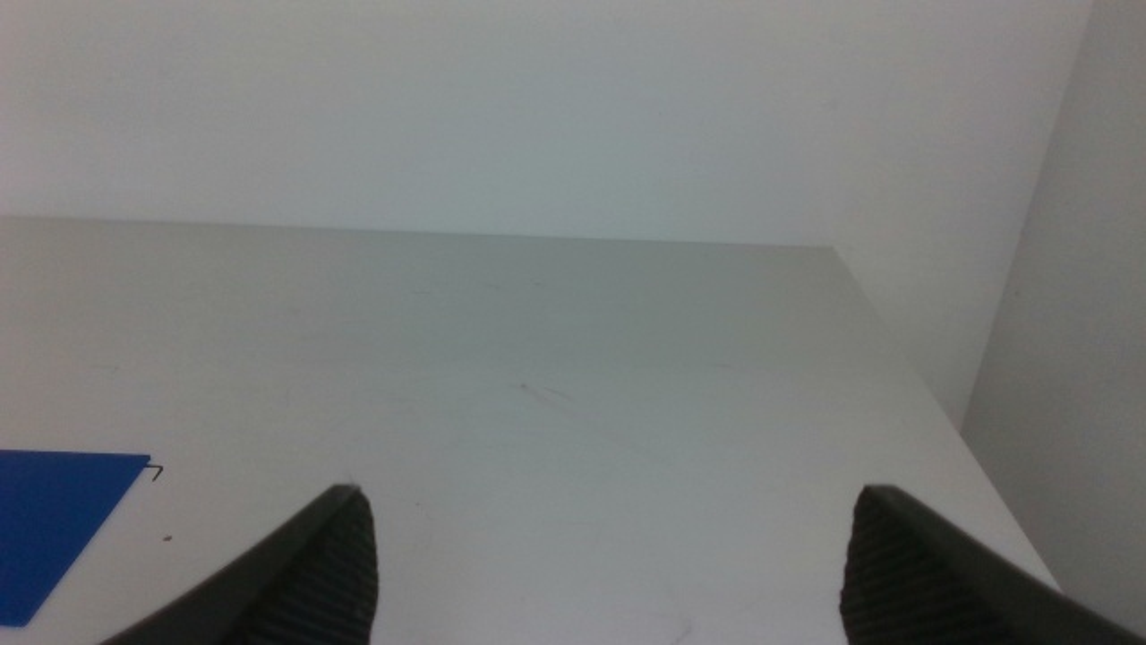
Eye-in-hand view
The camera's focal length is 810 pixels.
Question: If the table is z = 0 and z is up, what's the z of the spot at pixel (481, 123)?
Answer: 0.093 metres

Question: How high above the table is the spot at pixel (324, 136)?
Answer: 0.076 metres

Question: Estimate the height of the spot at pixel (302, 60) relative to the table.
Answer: 0.131 metres

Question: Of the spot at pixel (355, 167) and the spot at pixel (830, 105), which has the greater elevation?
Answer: the spot at pixel (830, 105)

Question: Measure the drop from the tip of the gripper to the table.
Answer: 0.168 metres

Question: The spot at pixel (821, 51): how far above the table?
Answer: 0.158 metres

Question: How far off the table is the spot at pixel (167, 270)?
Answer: 0.000 metres

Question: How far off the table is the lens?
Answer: 0.250 metres

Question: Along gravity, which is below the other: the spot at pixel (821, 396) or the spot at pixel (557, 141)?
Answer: the spot at pixel (821, 396)

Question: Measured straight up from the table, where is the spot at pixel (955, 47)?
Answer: 0.166 metres

